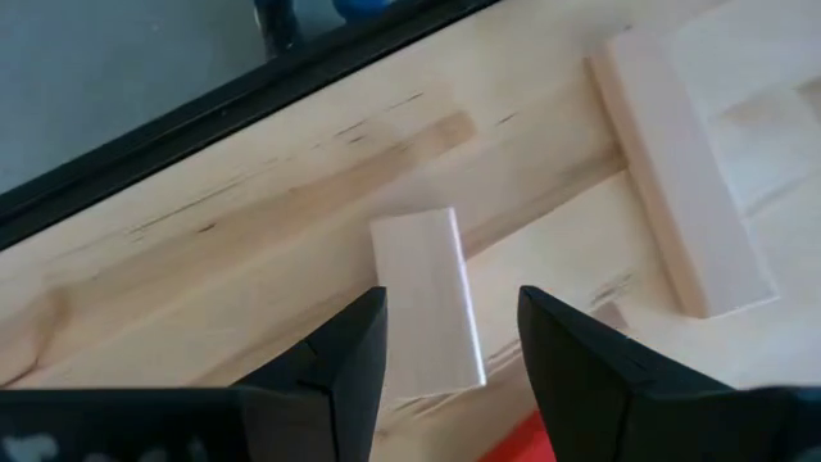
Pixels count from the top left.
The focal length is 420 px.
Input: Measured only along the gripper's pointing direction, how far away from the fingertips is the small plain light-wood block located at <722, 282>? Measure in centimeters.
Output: approximately 4.6 cm
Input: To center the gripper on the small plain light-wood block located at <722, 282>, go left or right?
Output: right
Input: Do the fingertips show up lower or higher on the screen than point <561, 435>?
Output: higher
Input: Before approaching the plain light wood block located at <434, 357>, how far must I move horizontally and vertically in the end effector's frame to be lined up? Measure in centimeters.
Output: left by 0.5 cm, down by 3.7 cm
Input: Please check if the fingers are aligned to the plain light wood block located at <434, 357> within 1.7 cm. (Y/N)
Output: N
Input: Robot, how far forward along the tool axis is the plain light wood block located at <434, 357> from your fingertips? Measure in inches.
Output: approximately 1.0 in
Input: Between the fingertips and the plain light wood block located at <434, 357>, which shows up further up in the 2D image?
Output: the fingertips
